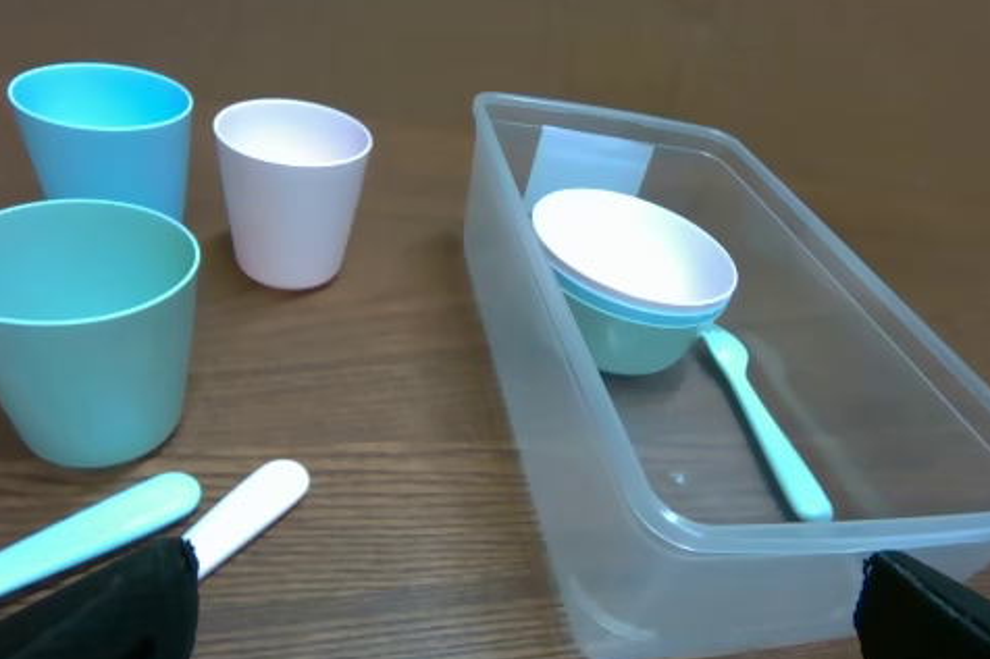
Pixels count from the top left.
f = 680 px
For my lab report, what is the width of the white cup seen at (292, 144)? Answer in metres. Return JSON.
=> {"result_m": 0.064}
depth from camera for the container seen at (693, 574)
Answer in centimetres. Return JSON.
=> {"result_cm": 19.7}
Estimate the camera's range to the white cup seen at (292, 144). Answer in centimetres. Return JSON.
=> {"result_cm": 37.1}
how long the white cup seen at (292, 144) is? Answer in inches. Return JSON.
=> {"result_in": 4.0}
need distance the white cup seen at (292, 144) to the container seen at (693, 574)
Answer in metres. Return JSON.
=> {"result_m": 0.305}
